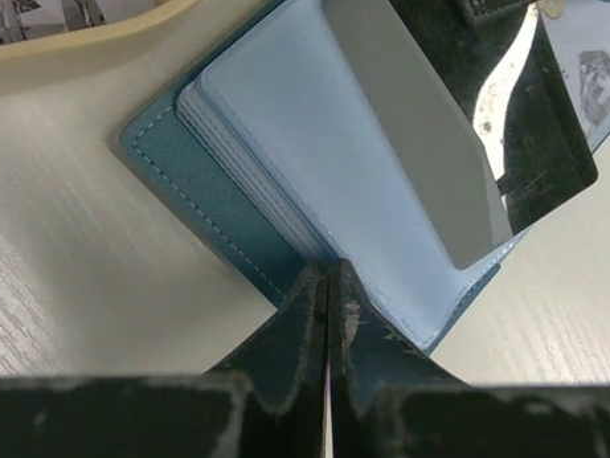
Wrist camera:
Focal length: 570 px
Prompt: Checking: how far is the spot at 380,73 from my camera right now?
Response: Around 14.8 centimetres

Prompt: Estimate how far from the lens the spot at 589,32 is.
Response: Around 17.3 centimetres

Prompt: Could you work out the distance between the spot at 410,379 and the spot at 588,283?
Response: Around 14.3 centimetres

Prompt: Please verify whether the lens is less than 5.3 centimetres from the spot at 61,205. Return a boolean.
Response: False

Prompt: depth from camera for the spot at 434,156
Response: Around 15.6 centimetres

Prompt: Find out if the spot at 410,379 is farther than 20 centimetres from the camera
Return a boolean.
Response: False

